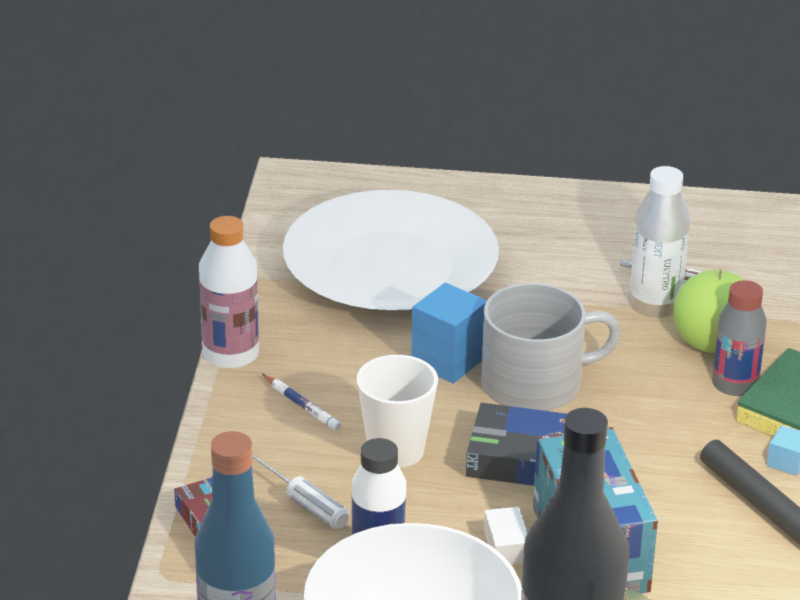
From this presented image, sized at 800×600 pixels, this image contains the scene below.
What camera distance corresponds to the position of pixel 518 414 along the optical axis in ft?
6.914

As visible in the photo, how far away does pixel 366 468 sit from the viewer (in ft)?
6.312

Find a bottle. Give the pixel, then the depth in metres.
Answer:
(229, 296), 2.159 metres

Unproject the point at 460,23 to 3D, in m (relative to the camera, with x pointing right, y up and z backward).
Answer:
(0.102, 0.466, -4.037)

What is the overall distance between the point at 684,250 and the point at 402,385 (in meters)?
0.327

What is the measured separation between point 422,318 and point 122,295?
1263 millimetres

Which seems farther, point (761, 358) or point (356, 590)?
point (761, 358)

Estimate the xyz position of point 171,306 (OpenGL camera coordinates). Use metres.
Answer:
(-0.320, -0.009, -3.348)

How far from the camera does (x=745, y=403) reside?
2131mm

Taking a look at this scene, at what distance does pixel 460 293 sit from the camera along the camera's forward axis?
7.195 feet

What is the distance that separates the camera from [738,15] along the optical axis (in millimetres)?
4075

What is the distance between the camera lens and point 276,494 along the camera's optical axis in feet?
6.748

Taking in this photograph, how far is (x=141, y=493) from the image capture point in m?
3.013

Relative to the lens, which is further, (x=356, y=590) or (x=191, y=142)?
(x=191, y=142)

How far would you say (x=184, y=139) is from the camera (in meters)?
3.716

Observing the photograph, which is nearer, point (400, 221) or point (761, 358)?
point (761, 358)

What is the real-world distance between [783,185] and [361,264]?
144.0cm

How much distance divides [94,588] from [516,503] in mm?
955
